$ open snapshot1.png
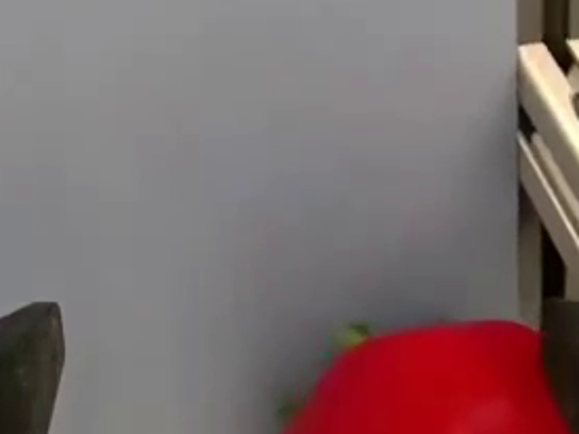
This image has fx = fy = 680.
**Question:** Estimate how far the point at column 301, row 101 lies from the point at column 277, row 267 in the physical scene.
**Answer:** 35mm

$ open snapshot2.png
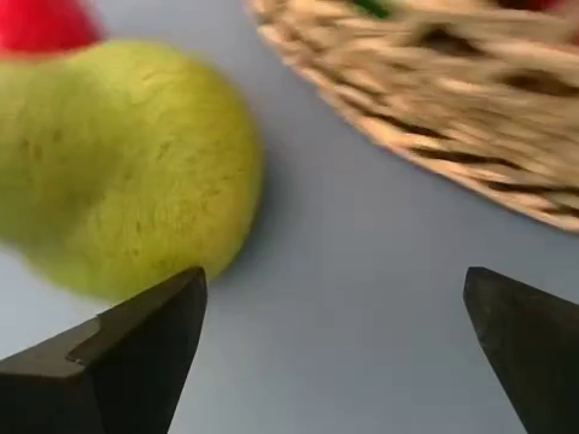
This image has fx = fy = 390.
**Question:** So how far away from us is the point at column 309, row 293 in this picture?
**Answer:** 138mm

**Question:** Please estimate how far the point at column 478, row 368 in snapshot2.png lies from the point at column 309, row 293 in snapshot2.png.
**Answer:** 58mm

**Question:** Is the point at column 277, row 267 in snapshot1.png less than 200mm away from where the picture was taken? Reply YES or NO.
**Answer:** YES

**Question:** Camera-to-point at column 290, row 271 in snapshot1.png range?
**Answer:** 144mm

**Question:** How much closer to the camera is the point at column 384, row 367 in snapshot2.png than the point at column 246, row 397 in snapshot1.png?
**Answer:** 23mm

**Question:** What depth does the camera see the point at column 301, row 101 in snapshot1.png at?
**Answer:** 136mm

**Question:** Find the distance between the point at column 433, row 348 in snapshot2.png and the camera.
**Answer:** 123mm

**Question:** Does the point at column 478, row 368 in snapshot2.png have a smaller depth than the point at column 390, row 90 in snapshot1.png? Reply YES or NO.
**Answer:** YES

